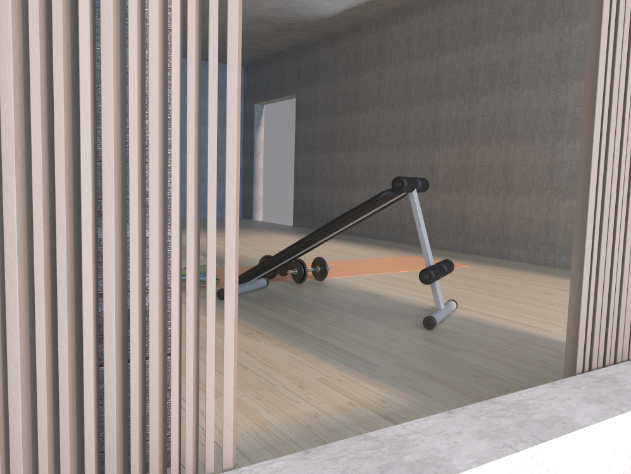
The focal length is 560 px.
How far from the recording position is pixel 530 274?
460 centimetres

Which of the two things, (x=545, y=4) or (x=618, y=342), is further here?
(x=545, y=4)

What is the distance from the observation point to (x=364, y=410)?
1757 millimetres

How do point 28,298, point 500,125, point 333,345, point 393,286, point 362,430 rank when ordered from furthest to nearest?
point 500,125, point 393,286, point 333,345, point 362,430, point 28,298

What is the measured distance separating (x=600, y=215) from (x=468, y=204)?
4.56 meters

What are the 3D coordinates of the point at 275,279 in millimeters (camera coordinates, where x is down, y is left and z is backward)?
(305, 288, -4060)

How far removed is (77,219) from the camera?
770 mm

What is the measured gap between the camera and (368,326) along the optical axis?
9.21 feet

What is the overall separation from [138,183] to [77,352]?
25 cm

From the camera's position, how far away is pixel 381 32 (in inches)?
274

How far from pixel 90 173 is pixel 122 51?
0.18 metres

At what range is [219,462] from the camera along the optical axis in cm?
141

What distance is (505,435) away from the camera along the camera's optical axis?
3.33 feet

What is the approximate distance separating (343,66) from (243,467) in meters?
7.31

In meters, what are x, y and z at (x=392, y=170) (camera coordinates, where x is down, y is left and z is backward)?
(-0.82, -0.94, -6.87)

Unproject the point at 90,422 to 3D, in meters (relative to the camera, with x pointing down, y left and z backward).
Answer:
(0.25, 0.31, -0.77)

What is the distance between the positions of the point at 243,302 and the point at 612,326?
2.16m

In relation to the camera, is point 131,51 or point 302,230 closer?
point 131,51

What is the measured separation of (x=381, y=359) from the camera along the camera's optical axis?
7.46 ft

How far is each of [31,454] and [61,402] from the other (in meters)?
0.08

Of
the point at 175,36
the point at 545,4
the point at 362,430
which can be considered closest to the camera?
the point at 175,36

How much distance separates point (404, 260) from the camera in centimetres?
522

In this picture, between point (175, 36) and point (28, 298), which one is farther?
point (175, 36)
